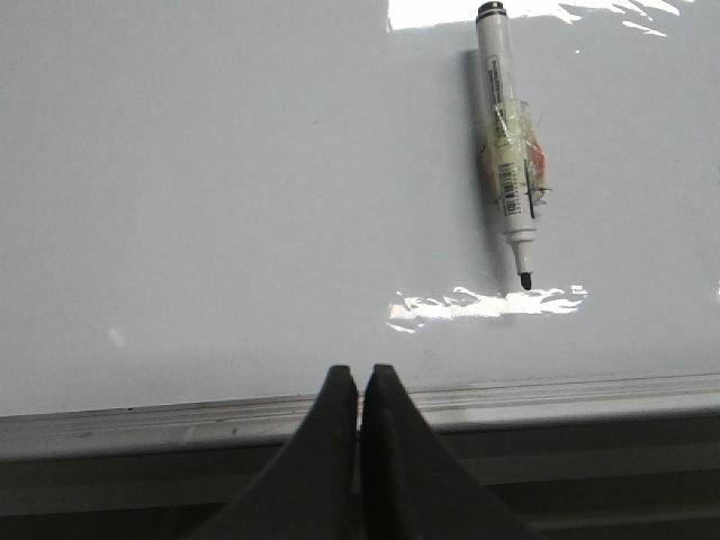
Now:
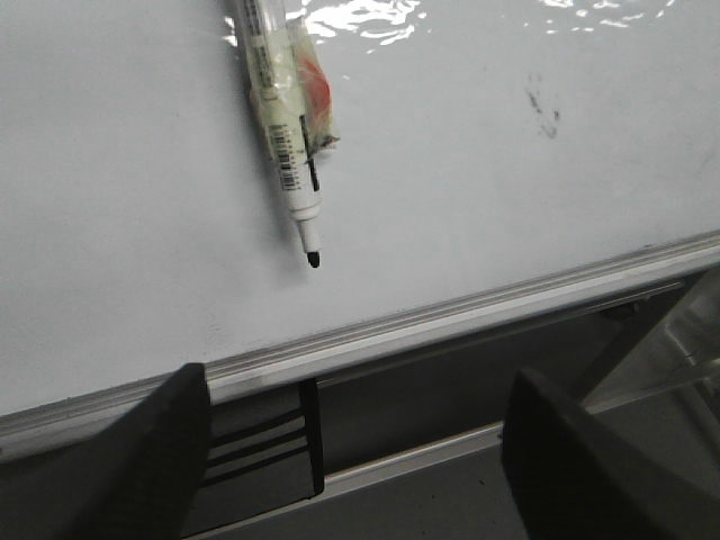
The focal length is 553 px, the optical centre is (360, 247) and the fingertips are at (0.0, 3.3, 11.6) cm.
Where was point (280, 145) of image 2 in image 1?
[507, 178]
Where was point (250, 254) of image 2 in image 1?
[466, 291]
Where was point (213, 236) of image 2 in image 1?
[437, 268]
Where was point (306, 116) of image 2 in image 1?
[528, 162]
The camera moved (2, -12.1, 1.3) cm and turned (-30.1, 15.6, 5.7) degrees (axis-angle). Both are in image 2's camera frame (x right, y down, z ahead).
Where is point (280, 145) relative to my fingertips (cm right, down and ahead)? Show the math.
Match in image 1: (507, 178)
Lens distortion: small
Corrected for the turn = (507, 178) rotated by (30.1, -15.6, -5.7) degrees = (340, -175)
Shift in y = -175 - 145 = -320 px
Pixels from centre = -175 - 247 = -422 px
Depth = (focal length * move down - pixels from centre * move ahead) / shift = (553 * (-12.1) - (-422) * 1.3) / (-320) = (-6691.3 - (-548.6)) / (-320) = -6142.7 / (-320) = 19.2 cm
Right of the camera = (x - centre x) * depth / focal length = (280 - 360) * 19.2 / 553 = -2.8 cm
Down from the camera = (y - centre y) * depth / focal length = (145 - 247) * 19.2 / 553 = -3.5 cm
From the fingertips = (right, down, depth) - fingertips = (-2.8, -3.5, 19.2) - (0.0, 3.3, 11.6) = (-2.8, -6.8, 7.6) cm
Between the fingers? no
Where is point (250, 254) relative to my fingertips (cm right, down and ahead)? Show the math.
Match in image 1: (466, 291)
Lens distortion: small
Corrected for the turn = (466, 291) rotated by (30.1, -15.6, -5.7) degrees = (302, -21)
Shift in y = -21 - 254 = -275 px
Pixels from centre = -21 - 247 = -268 px
Depth = (focal length * move down - pixels from centre * move ahead) / shift = (553 * (-12.1) - (-268) * 1.3) / (-275) = (-6691.3 - (-348.4)) / (-275) = -6342.9 / (-275) = 23.1 cm
Right of the camera = (x - centre x) * depth / focal length = (250 - 360) * 23.1 / 553 = -4.6 cm
Down from the camera = (y - centre y) * depth / focal length = (254 - 247) * 23.1 / 553 = 0.3 cm
From the fingertips = (right, down, depth) - fingertips = (-4.6, 0.3, 23.1) - (0.0, 3.3, 11.6) = (-4.6, -3.0, 11.5) cm
Between the fingers? no
